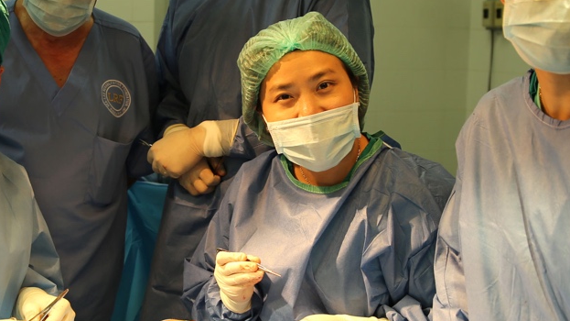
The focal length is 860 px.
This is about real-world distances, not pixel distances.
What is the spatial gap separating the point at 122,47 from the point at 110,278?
2.10ft

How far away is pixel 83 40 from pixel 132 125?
26 cm

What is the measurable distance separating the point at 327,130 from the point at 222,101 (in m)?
0.62

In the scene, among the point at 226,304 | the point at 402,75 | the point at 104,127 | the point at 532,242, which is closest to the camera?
the point at 532,242

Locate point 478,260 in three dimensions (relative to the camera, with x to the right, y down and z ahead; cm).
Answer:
(35, 18, 163)

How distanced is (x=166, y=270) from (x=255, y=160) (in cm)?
44

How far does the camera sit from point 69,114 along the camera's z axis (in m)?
2.23

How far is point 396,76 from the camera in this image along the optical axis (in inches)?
187

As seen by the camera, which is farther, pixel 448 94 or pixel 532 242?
pixel 448 94

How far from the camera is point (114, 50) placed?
237cm

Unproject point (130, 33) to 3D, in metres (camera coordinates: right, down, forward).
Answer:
(-0.44, -0.36, 2.42)

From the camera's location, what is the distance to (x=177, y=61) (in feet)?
8.41

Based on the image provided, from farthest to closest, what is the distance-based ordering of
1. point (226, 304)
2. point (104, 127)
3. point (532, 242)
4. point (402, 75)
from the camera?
point (402, 75) > point (104, 127) > point (226, 304) > point (532, 242)

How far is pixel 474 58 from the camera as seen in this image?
490cm

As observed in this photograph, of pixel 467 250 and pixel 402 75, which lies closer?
pixel 467 250

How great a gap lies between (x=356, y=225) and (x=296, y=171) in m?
0.21

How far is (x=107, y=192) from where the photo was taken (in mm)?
2272

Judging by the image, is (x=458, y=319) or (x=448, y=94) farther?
(x=448, y=94)

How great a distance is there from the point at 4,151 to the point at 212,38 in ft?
2.20

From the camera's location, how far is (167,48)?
259 centimetres

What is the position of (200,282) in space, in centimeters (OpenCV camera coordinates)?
(-20, 29, 201)

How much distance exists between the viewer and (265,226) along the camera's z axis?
1972 mm

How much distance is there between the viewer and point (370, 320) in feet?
5.89
